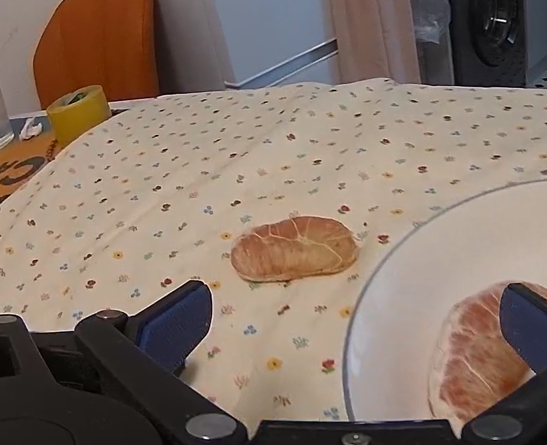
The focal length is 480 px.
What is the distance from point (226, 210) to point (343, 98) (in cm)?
18.2

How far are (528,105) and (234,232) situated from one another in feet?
0.906

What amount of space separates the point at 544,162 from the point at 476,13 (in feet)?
4.802

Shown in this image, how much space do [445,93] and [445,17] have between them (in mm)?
1111

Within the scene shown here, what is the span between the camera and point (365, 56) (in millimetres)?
1191

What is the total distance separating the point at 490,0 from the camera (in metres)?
1.525

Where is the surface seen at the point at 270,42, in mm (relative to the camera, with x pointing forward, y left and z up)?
(1058, 14, 407)

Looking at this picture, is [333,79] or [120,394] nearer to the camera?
[120,394]

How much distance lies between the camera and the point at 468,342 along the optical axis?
0.181 metres

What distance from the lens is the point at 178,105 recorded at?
572 mm

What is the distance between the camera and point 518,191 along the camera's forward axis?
22.7cm

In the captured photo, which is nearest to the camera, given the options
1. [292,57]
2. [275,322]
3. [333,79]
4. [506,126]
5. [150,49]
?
[275,322]

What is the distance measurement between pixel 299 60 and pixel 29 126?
69.5 cm

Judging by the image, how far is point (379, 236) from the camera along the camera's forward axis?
280mm

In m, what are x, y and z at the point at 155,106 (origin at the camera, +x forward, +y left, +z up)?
(0.586, 0.151, 0.141)

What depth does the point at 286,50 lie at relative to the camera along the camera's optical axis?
1.094 meters

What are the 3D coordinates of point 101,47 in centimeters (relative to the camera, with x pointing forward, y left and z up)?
(111.7, 44.8, 42.1)

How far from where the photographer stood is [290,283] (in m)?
0.277

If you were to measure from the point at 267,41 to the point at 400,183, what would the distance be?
82.4cm

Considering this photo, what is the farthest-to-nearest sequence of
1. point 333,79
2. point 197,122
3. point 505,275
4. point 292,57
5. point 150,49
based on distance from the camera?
point 333,79
point 292,57
point 150,49
point 197,122
point 505,275

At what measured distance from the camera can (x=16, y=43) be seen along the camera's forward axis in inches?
45.61

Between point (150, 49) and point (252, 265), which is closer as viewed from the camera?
point (252, 265)
